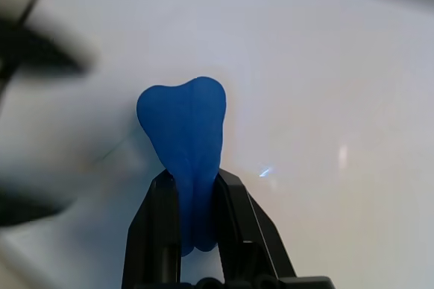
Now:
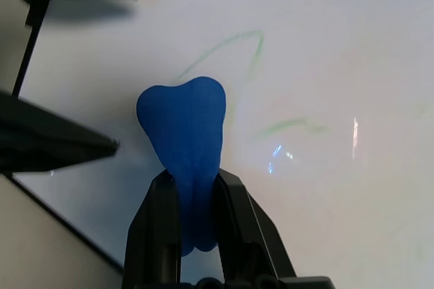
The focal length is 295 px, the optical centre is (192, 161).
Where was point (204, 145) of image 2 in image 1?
moved
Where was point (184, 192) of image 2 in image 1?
moved
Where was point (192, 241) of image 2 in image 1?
on the gripper
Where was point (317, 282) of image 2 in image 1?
on the gripper
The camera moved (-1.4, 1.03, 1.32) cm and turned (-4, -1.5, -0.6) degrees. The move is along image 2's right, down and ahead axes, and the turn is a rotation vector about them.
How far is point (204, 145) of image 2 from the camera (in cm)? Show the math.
Match in image 1: it moved, so can't triangulate
Depth ≈ 11.8 cm
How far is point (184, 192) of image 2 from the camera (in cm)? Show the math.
Match in image 1: it moved, so can't triangulate
Depth ≈ 11.9 cm
